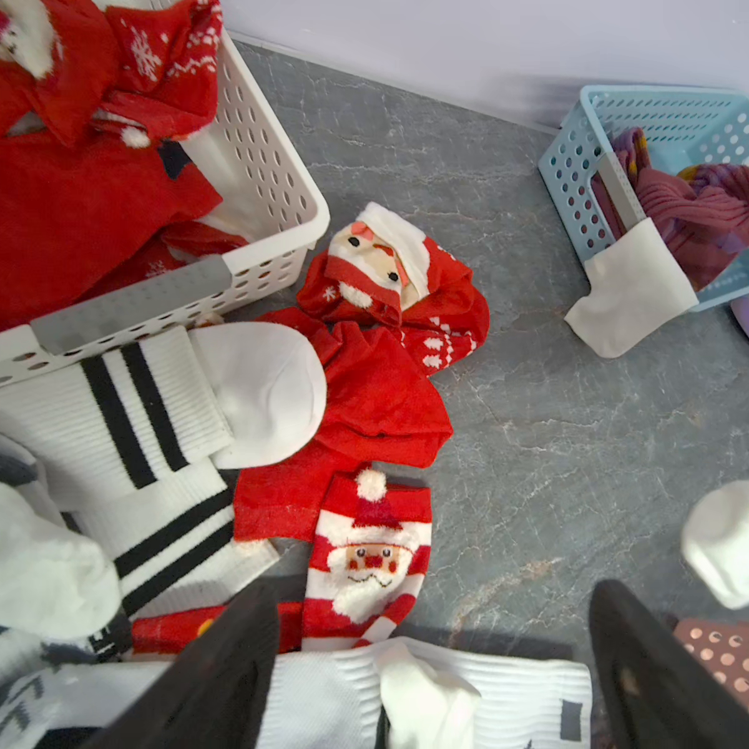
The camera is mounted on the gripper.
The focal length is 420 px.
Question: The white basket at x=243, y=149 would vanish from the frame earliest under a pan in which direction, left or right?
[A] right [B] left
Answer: A

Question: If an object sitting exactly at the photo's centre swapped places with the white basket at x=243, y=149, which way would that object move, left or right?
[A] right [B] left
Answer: B

